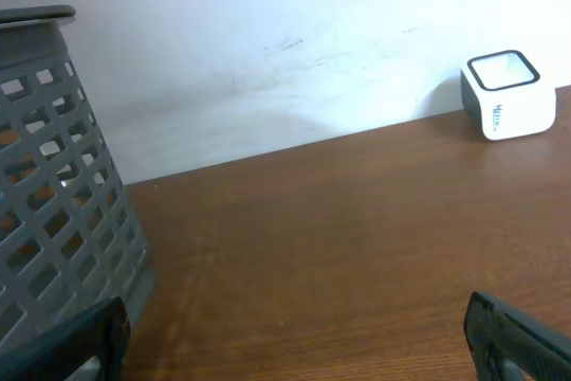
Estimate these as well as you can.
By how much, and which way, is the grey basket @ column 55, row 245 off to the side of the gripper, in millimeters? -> 177 millimeters left or so.
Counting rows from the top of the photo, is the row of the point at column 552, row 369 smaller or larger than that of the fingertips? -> The row number is larger for the point at column 552, row 369.
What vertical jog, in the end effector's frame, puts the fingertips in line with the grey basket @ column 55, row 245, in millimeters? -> It's 71 millimeters down in the gripper's frame.
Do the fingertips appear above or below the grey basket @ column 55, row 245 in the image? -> The fingertips appear below the grey basket @ column 55, row 245 in the image.
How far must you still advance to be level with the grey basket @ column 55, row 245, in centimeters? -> 13.3 centimeters forward.
